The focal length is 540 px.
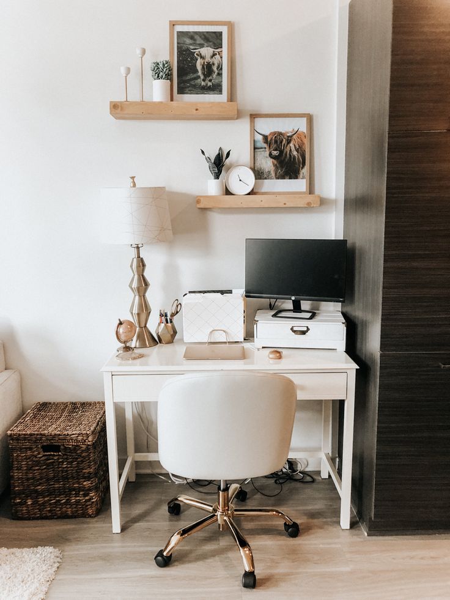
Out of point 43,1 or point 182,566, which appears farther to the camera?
point 43,1

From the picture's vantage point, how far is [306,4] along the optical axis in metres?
2.59

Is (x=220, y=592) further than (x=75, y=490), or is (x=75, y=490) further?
(x=75, y=490)

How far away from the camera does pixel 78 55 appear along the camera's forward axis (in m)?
2.60

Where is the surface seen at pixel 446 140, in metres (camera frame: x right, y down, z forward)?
(0.85, -0.61, 2.07)

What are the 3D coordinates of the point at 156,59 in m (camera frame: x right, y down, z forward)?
(-0.33, -1.17, 2.62)

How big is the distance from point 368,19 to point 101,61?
4.12 feet

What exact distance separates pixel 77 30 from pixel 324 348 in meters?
1.92

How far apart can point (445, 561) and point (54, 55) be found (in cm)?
285

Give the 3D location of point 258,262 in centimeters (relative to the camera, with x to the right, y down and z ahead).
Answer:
(16, -19, 262)

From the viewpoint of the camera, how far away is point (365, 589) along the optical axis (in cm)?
201

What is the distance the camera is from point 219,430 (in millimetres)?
1896

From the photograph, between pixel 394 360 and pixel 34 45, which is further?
pixel 34 45

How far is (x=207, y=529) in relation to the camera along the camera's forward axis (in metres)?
2.38

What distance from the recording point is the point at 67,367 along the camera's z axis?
286 centimetres

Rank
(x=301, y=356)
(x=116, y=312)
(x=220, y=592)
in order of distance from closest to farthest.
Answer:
(x=220, y=592) → (x=301, y=356) → (x=116, y=312)

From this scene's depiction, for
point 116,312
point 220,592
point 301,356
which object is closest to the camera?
point 220,592

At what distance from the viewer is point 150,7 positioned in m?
2.57

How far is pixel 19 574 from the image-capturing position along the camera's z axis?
2.09m

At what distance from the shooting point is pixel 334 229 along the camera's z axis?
9.09 feet

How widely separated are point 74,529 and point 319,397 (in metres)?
1.25

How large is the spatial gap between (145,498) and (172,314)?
925 millimetres

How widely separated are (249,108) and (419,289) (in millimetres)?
1240
